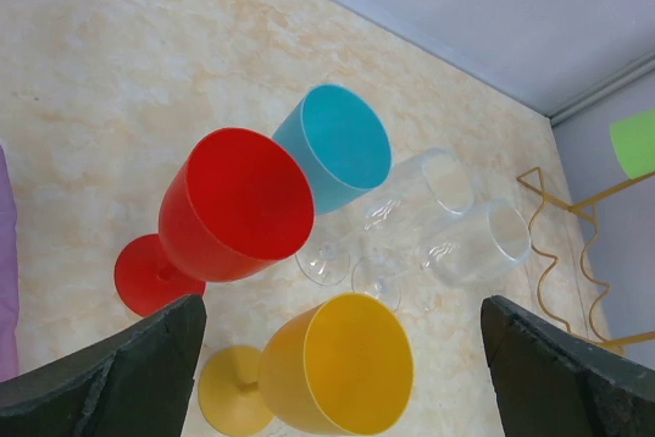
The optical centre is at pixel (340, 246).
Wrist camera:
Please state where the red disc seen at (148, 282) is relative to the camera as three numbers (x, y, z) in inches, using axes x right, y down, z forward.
(-6.1, 1.1, 15.0)
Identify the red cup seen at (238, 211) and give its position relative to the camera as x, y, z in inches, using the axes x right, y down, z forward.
(-2.8, -0.9, 12.9)
